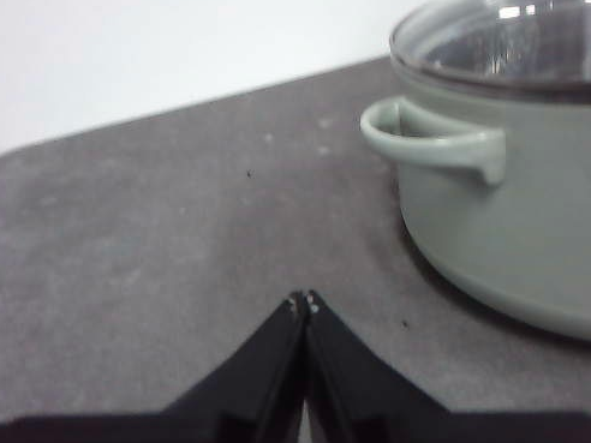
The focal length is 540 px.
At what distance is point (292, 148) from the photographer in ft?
1.823

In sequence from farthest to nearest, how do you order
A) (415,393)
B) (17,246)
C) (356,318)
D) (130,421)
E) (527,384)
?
(17,246) > (356,318) > (527,384) > (415,393) > (130,421)

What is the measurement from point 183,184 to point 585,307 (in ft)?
1.278

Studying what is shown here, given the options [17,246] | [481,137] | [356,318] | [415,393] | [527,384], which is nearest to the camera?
[415,393]

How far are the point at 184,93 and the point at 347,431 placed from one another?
0.735 m

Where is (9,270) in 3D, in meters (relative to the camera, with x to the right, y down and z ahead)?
(-0.238, 0.041, 0.461)

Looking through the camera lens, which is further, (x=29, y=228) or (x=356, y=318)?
(x=29, y=228)

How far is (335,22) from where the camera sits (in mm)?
748

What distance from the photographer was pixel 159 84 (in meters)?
0.750

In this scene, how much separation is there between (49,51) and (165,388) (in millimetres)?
560

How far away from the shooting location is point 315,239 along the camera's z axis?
1.319ft

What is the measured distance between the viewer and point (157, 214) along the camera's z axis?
1.613 ft

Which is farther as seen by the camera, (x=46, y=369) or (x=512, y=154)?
(x=46, y=369)

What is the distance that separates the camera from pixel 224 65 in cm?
75.3

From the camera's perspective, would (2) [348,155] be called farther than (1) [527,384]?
Yes

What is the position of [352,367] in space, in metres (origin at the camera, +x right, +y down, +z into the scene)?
(0.010, 0.025, 0.093)

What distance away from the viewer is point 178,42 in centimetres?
72.6

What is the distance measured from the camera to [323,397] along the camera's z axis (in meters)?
0.096

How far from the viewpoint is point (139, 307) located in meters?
0.377

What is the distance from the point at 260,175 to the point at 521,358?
305 millimetres

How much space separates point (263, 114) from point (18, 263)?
1.057 ft

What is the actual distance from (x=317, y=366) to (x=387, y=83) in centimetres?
60.2

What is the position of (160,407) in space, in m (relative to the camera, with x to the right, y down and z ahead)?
(-0.072, 0.099, 0.297)
